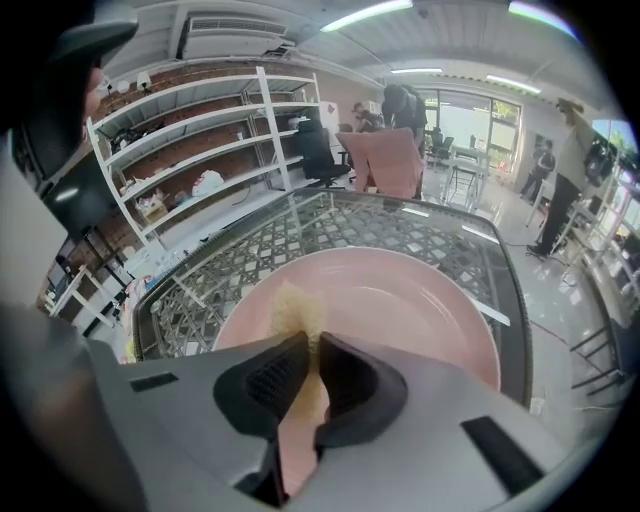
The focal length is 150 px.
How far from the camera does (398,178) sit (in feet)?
3.418

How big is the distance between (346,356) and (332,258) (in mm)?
123

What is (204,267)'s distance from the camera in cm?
28.5

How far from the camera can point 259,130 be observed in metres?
1.905

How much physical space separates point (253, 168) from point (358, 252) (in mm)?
2742

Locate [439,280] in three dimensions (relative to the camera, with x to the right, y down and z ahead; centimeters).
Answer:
(13.0, 2.3, 13.4)

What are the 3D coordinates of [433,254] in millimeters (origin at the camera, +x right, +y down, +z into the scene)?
(196, -8, 217)

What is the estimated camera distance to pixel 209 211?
195.0 cm

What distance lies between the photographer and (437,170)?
10.456ft

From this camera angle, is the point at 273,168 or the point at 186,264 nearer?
the point at 186,264

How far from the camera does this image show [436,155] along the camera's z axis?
3024mm

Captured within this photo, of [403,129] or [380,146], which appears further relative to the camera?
[380,146]

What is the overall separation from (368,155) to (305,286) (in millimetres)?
1245

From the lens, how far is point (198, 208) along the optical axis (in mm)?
1813

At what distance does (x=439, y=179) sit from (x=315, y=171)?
3043mm

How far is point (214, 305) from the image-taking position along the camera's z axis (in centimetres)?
20.9

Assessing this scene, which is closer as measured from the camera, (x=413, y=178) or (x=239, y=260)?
(x=239, y=260)
